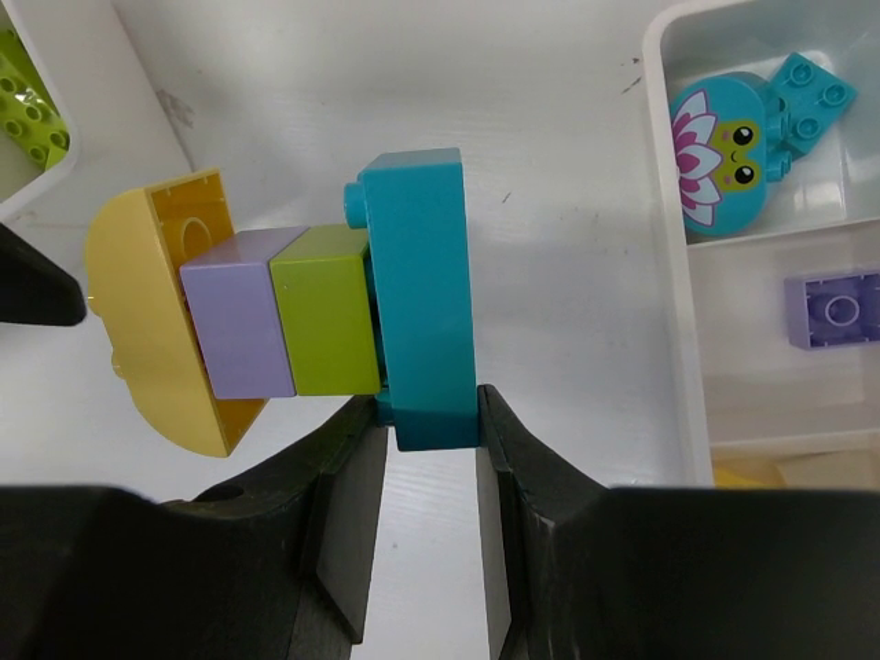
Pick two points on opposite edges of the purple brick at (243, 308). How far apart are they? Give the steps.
Actual size ≈ 4.0 cm
Edge pixels: (243, 231), (243, 398)
Apparent size = 398 − 231 = 167 px
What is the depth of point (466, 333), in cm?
11.2
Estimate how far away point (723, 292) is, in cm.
26.2
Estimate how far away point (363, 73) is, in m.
0.289
